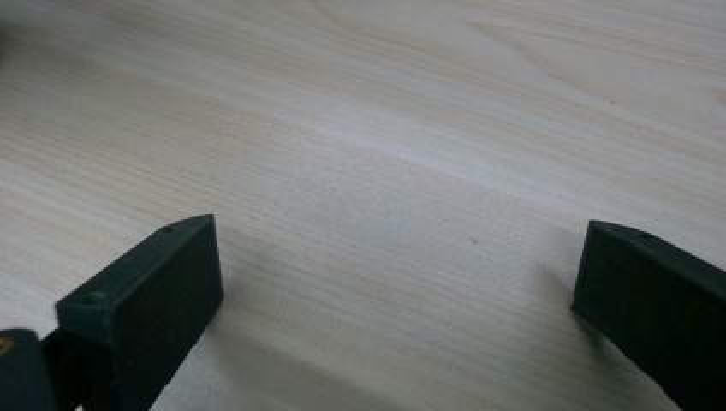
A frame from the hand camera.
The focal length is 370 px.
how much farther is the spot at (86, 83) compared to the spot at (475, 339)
2 inches.
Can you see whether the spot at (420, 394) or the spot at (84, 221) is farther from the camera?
The spot at (84, 221).
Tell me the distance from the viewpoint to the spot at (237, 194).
6 inches.
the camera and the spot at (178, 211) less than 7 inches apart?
Yes.
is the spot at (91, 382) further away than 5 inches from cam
No.
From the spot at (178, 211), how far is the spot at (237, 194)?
1 inch.
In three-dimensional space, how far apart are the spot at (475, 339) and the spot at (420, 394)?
1 inch.
